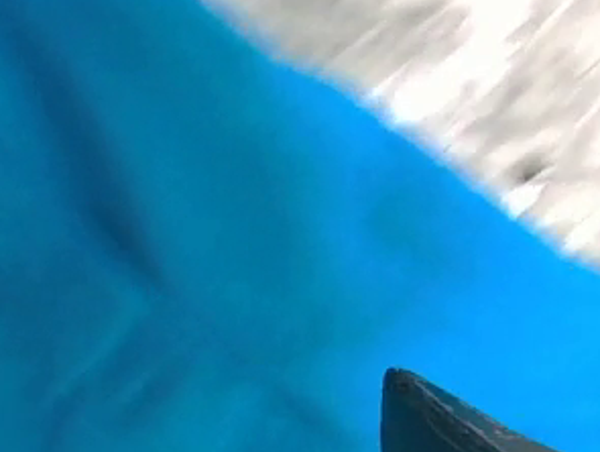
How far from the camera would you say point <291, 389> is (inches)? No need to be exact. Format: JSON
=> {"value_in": 8}
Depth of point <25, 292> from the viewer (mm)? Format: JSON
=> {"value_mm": 149}
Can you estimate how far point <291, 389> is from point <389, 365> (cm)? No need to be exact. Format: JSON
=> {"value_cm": 3}
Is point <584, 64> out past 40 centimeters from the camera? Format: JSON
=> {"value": false}
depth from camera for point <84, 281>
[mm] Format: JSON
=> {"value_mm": 155}
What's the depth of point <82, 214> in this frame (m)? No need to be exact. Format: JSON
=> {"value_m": 0.15}
